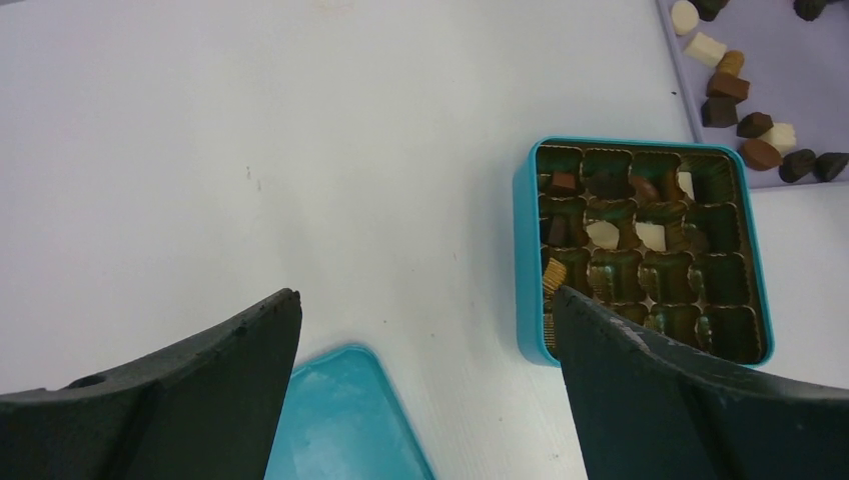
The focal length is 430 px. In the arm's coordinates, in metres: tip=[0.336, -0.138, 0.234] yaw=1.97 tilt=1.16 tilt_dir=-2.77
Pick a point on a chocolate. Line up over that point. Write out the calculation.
Chocolate: at (756, 124)
Spot straight below the gripper: (417, 336)
Gap right in the picture ≈ 0.322 m
Gap up in the picture ≈ 0.192 m
Picture right, in the arm's axes = (cos(yaw), sin(yaw)) = (cos(1.97), sin(1.97)) = (-0.389, 0.921)
Picture up, in the arm's axes = (-sin(yaw), cos(yaw)) = (-0.921, -0.389)
Move = gap right × picture right + gap up × picture up = 0.322 × (-0.389, 0.921) + 0.192 × (-0.921, -0.389) = (-0.302, 0.222) m
Target = tip + move = (0.336, -0.138) + (-0.302, 0.222) = (0.034, 0.084) m
Distance to move = √((-0.302)² + 0.222²) = 0.375 m
Lined up before the move (within 0.02 m)? 0.375 ≥ 0.02, so no
